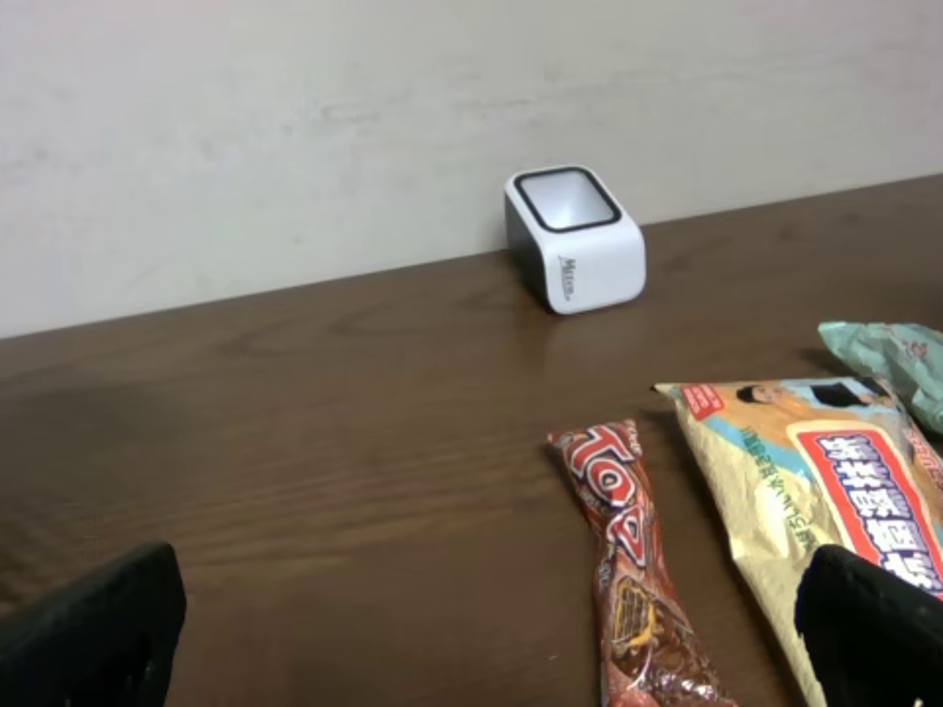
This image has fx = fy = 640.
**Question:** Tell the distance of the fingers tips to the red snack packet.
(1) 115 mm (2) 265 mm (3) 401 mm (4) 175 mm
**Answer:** 4

